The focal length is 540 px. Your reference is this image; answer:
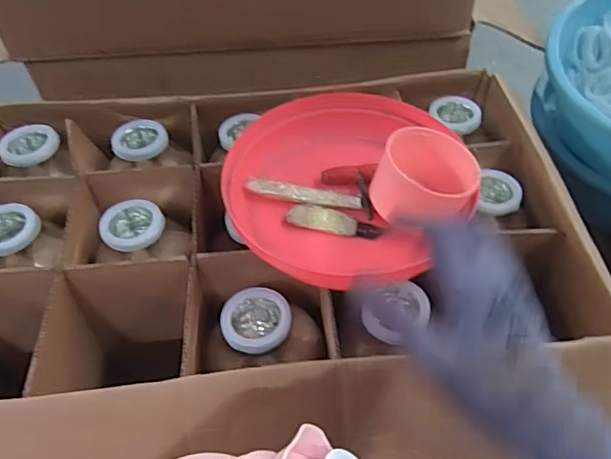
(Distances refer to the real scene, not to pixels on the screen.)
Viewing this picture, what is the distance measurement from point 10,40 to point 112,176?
0.919 feet

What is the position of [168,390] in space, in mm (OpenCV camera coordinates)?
(-103, 122, 418)

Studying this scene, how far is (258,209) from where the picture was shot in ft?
1.698

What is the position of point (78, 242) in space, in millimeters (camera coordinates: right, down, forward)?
(-218, 12, 538)

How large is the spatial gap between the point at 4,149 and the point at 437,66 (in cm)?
53.0

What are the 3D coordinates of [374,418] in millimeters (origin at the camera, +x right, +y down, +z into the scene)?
(55, 149, 427)

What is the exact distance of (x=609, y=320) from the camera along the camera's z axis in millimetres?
436

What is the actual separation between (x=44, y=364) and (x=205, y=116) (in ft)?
1.055

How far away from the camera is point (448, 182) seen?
1.608 ft

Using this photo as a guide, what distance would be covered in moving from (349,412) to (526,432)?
0.624 feet

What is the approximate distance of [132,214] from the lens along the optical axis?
535 mm

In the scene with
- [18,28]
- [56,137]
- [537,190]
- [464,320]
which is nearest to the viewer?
[464,320]

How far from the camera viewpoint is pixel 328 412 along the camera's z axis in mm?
422

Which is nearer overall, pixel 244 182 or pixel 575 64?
pixel 244 182

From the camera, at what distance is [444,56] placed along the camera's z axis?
2.325ft

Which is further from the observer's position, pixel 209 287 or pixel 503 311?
pixel 209 287

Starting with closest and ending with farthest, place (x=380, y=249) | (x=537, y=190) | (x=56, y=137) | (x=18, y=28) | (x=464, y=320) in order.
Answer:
(x=464, y=320)
(x=380, y=249)
(x=537, y=190)
(x=56, y=137)
(x=18, y=28)

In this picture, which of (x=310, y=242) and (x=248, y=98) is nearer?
(x=310, y=242)

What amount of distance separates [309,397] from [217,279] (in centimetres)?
15.3

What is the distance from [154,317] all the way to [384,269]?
233 mm

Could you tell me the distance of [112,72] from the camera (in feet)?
2.392

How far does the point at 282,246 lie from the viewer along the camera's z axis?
497 mm

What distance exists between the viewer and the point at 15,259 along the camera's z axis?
0.528 metres
